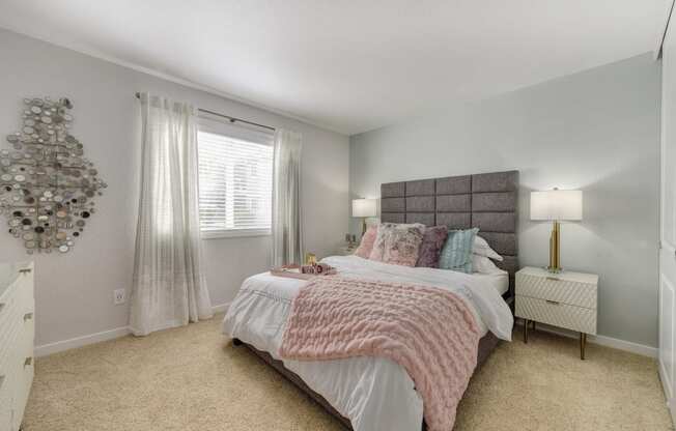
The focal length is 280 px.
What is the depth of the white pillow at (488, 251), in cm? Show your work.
Endpoints: (475, 236), (501, 261)
Physical size ≈ 36.3 cm
Apparent size = √((501 − 475)² + (261 − 236)²) = 36 px
Distance from the camera = focal length × physical size ÷ apparent size = 280 × 36.3 ÷ 36 = 282.3 cm
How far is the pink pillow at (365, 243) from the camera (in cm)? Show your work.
Endpoints: (374, 225), (361, 257)
Physical size ≈ 39.8 cm
Apparent size = √((374 − 361)² + (257 − 225)²) = 35 px
Distance from the camera = focal length × physical size ÷ apparent size = 280 × 39.8 ÷ 35 = 318.4 cm
